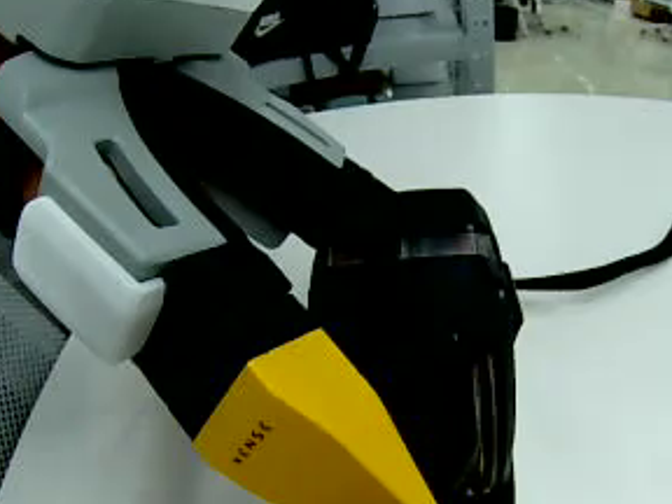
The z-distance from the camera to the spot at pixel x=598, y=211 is 24.7 cm.
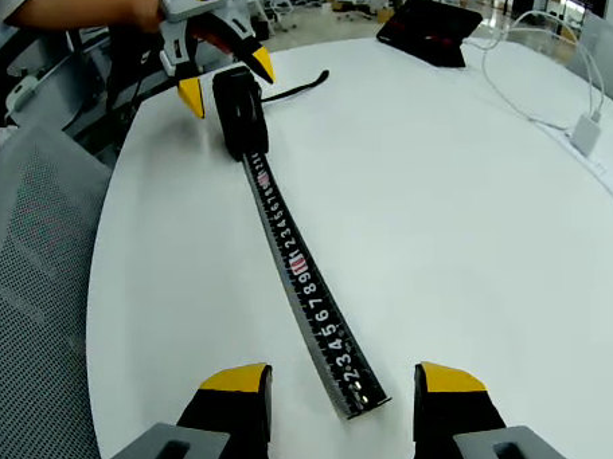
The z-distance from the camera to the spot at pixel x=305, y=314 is 16.6 cm.
